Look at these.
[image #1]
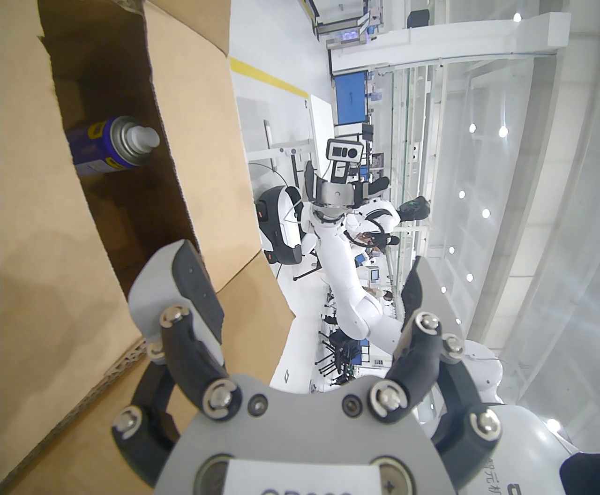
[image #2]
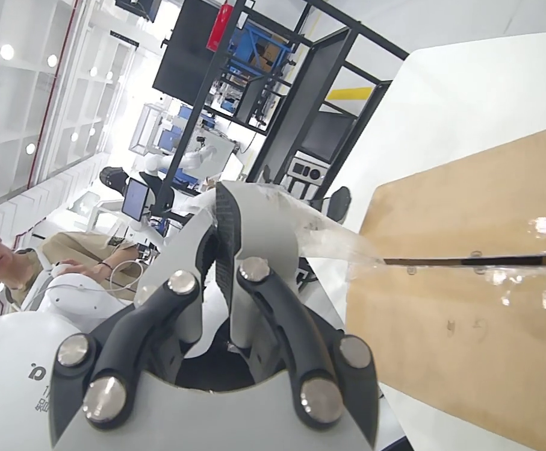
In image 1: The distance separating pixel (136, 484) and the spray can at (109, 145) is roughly 25 cm.
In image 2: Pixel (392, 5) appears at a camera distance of 202 cm.
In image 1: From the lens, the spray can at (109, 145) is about 18 cm away.
